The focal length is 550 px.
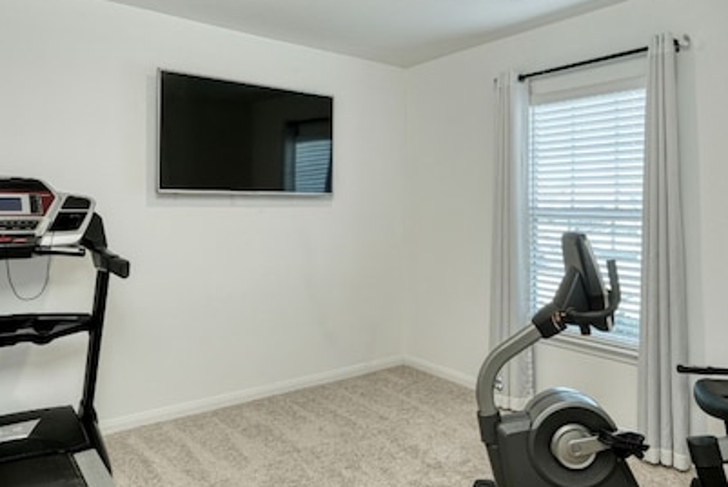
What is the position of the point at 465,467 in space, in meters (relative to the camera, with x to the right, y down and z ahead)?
(0.50, 1.09, 2.82)

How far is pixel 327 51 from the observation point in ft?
12.8

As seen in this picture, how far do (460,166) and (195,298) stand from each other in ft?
6.74

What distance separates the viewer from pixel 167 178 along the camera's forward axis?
3.17m

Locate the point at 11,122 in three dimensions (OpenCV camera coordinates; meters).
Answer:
(-1.79, -0.62, 2.69)

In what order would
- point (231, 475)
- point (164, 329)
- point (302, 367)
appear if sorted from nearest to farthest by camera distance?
point (231, 475) → point (164, 329) → point (302, 367)

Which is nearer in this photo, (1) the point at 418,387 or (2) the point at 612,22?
(2) the point at 612,22

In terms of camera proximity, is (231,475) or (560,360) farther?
(560,360)

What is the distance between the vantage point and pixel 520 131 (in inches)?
138

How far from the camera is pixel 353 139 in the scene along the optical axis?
414 cm

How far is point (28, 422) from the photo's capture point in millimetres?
2540

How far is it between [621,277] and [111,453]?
9.51 ft

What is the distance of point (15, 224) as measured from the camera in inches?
86.0

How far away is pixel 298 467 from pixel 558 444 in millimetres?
1267

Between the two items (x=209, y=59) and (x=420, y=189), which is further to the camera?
(x=420, y=189)

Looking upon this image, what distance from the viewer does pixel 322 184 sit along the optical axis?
12.9ft

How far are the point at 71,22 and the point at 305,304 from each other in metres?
2.29

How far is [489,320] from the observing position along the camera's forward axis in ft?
12.5

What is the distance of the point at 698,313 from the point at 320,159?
2448 mm

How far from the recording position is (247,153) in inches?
138

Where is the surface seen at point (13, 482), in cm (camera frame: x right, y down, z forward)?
(-136, 92, 216)

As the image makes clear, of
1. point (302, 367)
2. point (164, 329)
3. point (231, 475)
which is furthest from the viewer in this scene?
point (302, 367)

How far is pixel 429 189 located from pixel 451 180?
0.24 m
